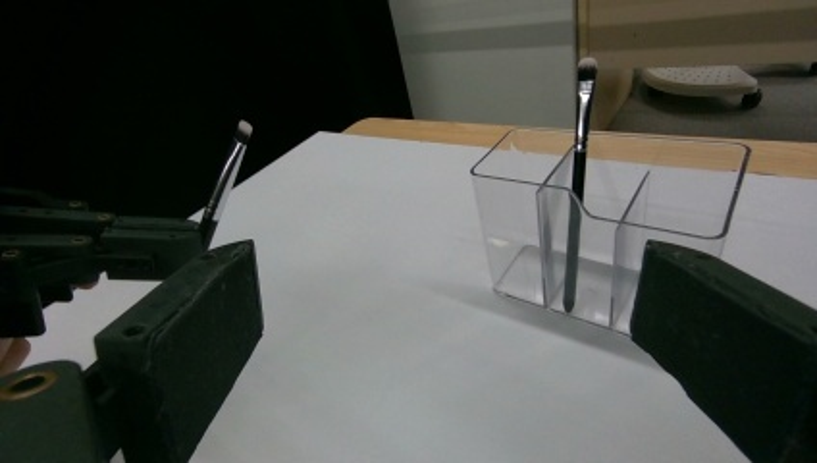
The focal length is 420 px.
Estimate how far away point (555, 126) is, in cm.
151.5
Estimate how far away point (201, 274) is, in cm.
7.4
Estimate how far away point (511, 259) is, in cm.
27.2
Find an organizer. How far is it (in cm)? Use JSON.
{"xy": [661, 182], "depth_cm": 24.0}
